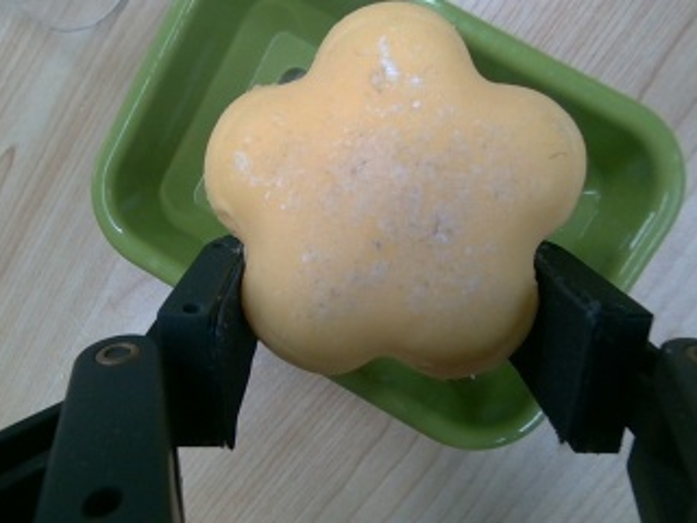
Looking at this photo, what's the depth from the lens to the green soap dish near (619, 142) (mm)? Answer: 113 millimeters
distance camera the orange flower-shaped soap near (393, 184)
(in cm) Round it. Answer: 7 centimeters
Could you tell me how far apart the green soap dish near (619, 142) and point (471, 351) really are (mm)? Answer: 70 millimeters
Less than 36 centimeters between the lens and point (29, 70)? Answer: Yep
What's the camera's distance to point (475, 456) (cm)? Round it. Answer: 15 centimeters
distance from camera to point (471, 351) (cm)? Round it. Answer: 8 centimeters
